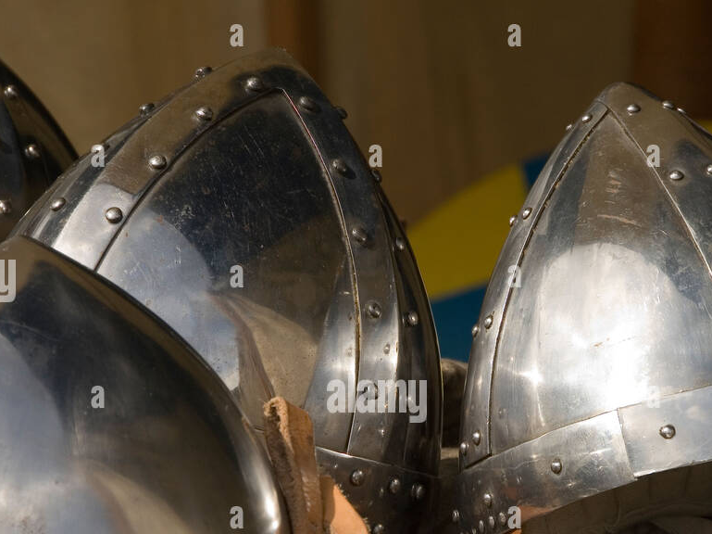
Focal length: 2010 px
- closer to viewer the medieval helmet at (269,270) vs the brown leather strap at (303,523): The brown leather strap.
